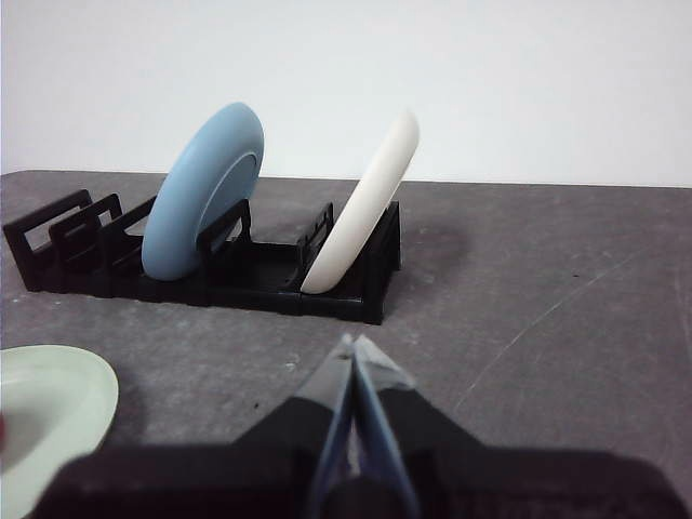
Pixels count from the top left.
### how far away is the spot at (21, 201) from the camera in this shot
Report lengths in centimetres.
It's 79.9 cm away.

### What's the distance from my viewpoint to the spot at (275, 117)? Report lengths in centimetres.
It's roughly 80.9 cm from the lens.

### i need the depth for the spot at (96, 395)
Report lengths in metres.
Somewhere near 0.369 m.

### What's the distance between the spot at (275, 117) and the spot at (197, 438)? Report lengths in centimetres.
The distance is about 58.9 cm.

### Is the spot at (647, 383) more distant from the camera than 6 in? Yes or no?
Yes

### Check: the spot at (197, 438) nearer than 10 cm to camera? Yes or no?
No

